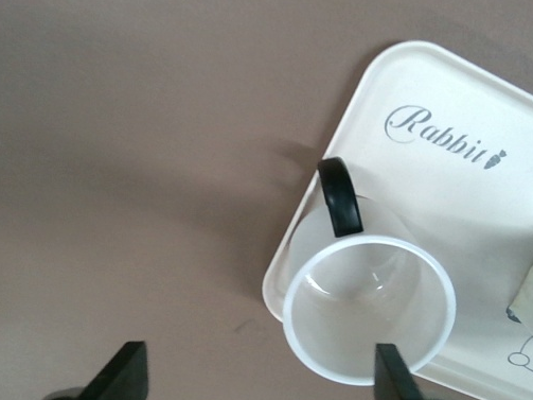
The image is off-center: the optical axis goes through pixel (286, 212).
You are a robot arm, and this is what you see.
State the position of the cup relative to the fingertips of the gripper as x, y, z values in cm, with the camera axes being x right, y down, z forward. Answer: (7.1, -0.5, 14.9)
